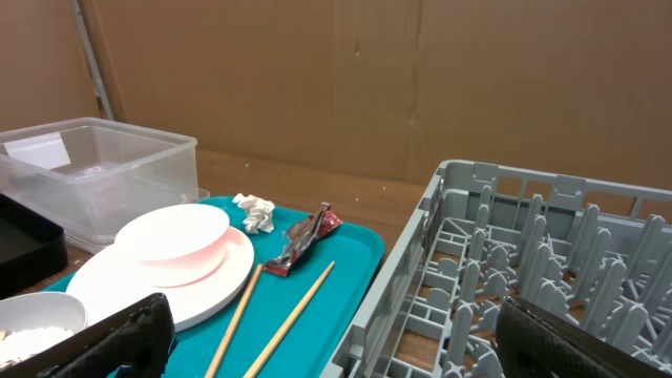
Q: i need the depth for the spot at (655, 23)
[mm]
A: It's roughly 419 mm from the lens.
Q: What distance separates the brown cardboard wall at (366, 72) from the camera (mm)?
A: 588 mm from the camera.
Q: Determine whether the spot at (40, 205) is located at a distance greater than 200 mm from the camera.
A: yes
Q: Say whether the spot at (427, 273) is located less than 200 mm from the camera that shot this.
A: no
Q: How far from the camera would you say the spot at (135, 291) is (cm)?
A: About 35.7 cm.
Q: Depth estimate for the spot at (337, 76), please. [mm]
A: The spot at (337, 76) sits about 613 mm away.
